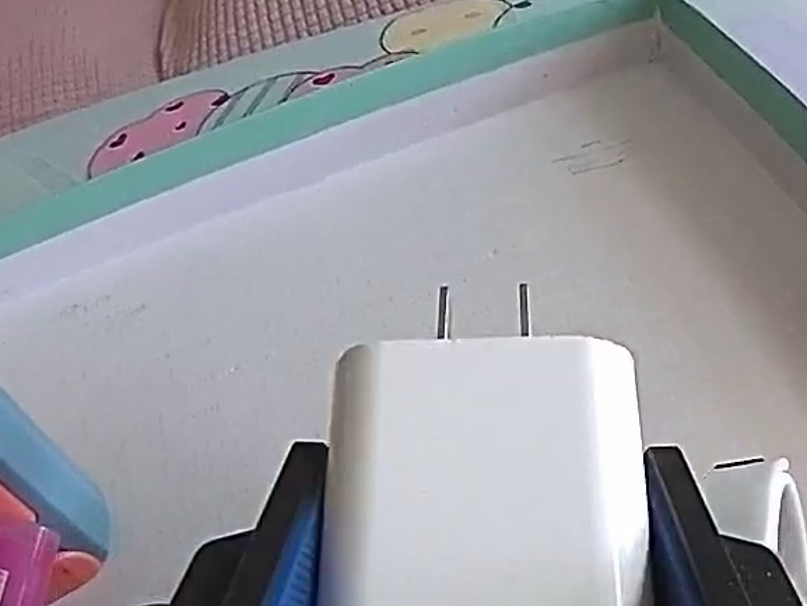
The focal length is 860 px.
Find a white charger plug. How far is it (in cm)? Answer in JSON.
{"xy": [487, 480], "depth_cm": 10.2}
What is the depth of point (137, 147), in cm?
32.8
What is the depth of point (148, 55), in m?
0.48
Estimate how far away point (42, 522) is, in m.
0.17
